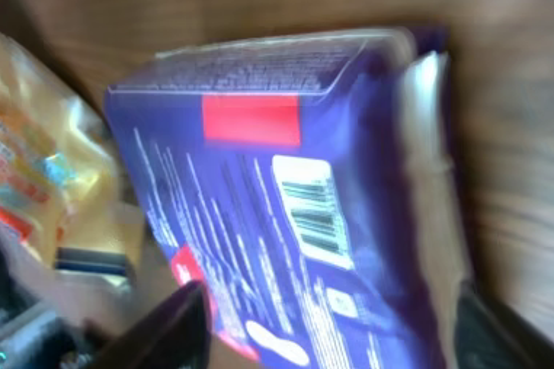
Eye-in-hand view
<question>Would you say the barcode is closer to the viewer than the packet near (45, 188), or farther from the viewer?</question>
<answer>closer</answer>
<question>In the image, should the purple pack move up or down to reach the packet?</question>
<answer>down</answer>
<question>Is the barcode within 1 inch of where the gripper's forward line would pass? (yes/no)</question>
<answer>yes</answer>
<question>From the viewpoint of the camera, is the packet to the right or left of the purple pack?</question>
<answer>left</answer>
